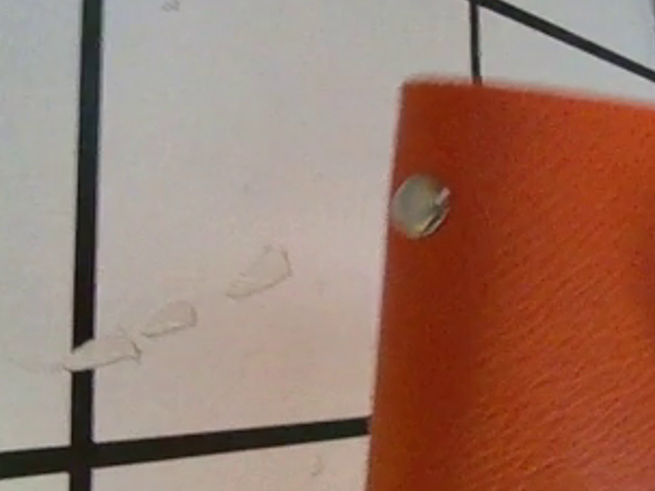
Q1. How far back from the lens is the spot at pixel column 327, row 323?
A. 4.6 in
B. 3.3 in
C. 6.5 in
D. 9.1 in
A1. C.

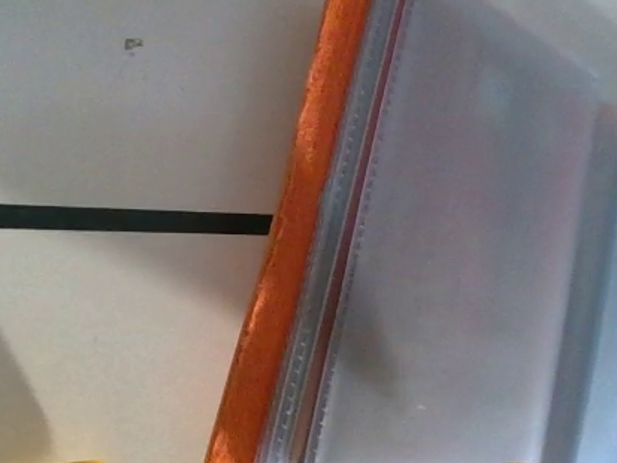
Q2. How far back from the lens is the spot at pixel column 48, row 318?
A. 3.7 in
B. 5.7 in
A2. A.

